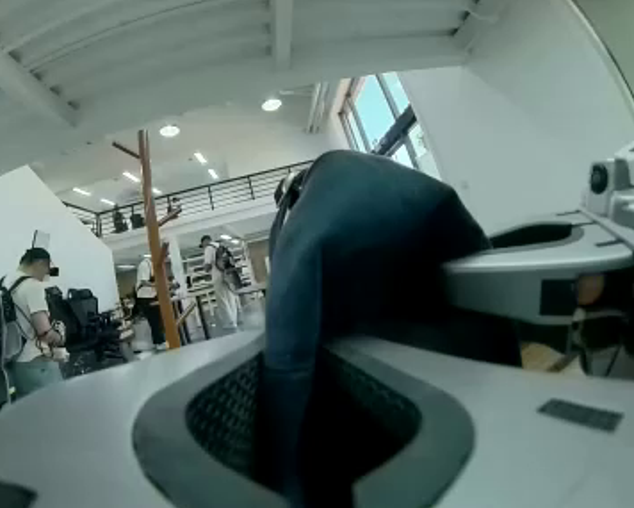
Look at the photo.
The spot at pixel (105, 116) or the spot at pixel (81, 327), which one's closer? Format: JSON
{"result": "spot at pixel (105, 116)"}

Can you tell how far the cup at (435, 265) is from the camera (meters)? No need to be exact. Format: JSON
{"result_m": null}

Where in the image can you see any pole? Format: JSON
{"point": [152, 241]}

